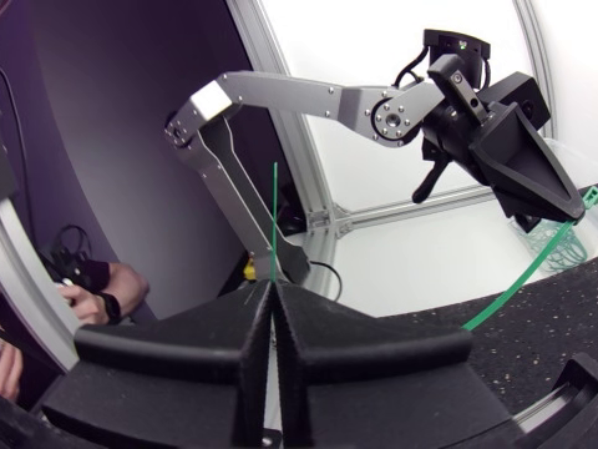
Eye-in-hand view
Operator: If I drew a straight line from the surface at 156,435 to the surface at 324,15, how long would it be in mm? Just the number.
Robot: 764
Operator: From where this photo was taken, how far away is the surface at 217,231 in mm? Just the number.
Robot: 2036
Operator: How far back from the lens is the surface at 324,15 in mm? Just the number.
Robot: 559
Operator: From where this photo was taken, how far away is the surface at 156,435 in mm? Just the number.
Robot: 30
